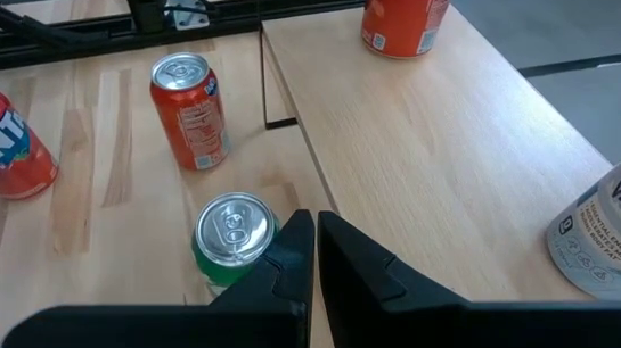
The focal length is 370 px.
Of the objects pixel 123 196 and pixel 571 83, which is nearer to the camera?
pixel 123 196

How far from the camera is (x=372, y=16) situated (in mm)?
307

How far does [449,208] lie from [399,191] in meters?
0.032

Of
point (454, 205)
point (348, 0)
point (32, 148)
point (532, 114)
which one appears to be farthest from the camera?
point (348, 0)

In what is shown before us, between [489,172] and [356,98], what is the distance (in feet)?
0.360

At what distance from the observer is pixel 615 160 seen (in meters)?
1.581

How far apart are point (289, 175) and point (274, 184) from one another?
22mm

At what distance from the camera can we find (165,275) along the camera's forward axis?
347mm

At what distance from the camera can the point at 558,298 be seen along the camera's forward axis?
20.7 centimetres

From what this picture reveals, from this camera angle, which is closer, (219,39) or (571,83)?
(219,39)

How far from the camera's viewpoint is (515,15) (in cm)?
221.8

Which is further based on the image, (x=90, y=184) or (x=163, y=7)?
(x=163, y=7)

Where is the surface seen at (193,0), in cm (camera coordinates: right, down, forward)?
(-19.0, -28.0, 57.7)

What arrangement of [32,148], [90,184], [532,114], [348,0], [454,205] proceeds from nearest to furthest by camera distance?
[454,205] → [532,114] → [32,148] → [90,184] → [348,0]

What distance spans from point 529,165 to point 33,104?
1.876 ft

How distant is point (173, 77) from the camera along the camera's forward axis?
0.335 metres

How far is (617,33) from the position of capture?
212.1 cm

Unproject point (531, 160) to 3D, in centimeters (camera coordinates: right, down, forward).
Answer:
(15.3, -0.9, 26.5)

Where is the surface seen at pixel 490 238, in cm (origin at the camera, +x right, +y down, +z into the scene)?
(10.6, 3.8, 22.7)

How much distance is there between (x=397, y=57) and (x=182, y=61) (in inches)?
7.84

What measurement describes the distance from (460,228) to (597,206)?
67 mm

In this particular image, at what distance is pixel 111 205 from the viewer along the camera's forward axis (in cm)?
38.8

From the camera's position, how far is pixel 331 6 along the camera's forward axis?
2.036ft
